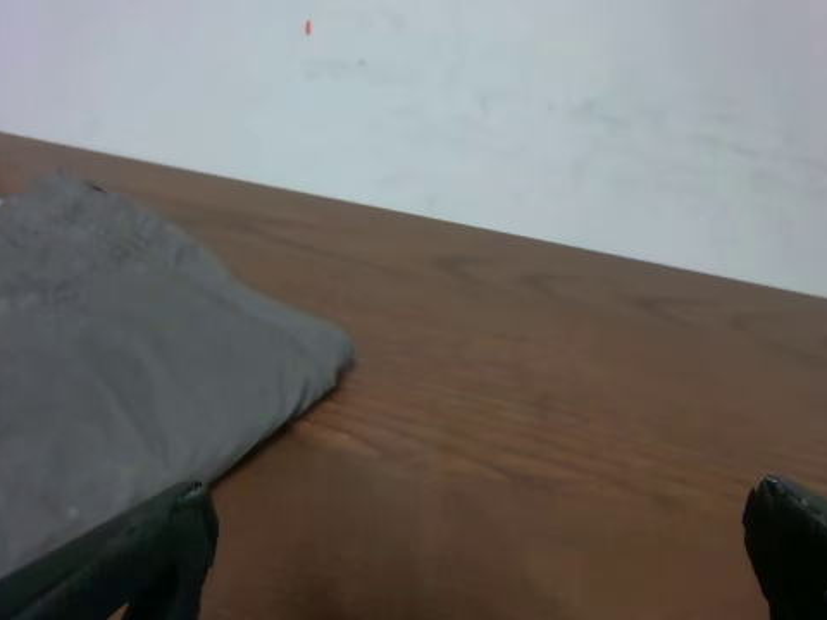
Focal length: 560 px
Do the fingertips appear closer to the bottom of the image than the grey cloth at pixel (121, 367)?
yes

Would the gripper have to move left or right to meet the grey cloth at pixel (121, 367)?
left

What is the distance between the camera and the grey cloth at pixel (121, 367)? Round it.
0.27 m

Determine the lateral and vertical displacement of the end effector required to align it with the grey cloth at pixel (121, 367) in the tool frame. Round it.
left by 0.18 m, then down by 0.07 m

